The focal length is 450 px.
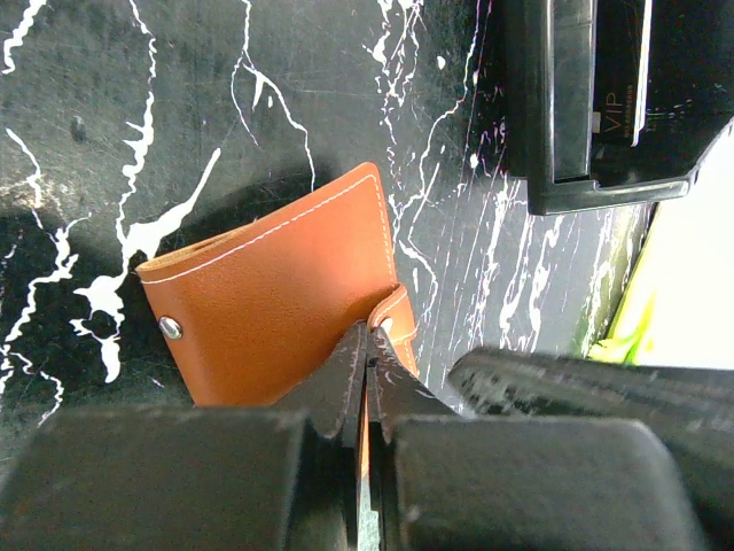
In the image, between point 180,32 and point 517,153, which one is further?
point 517,153

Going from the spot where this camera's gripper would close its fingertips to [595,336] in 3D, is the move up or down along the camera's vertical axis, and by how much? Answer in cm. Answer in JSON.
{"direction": "down", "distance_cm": 3.5}

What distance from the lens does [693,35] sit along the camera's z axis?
0.889ft

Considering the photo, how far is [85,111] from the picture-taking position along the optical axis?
3.74 inches

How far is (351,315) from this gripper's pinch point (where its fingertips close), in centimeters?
0.9

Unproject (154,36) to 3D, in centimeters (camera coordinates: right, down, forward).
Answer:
(-4.9, -5.6, 10.2)

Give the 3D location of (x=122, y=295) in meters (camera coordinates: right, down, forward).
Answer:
(-0.060, 0.004, 0.108)

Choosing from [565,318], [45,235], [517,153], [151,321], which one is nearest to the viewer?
[45,235]

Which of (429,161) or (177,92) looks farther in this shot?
(429,161)

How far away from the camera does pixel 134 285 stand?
11.0 centimetres

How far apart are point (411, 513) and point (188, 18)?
11.8cm

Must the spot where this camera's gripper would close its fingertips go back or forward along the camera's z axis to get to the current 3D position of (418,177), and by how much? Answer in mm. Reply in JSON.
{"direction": "forward", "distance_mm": 33}

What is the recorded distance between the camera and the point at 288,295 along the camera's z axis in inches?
4.98

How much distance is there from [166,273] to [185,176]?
2.7 cm

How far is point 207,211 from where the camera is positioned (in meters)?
0.119

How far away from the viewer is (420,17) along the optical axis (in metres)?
0.165

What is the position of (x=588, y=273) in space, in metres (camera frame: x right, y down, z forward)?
(0.184, -0.005, 0.371)

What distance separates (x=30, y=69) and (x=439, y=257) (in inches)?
6.17

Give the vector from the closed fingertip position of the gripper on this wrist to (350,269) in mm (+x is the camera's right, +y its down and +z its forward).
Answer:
(-4, -23, -7)

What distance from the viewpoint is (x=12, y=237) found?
0.295 feet

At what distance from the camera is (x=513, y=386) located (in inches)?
4.41

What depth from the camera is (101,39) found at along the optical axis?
95 millimetres

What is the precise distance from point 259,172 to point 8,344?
7.2 cm

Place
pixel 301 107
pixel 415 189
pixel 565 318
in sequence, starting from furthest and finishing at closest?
pixel 565 318 → pixel 415 189 → pixel 301 107

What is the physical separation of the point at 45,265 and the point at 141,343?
2.9 centimetres

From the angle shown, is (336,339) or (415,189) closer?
(336,339)

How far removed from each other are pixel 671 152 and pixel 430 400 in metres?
0.220
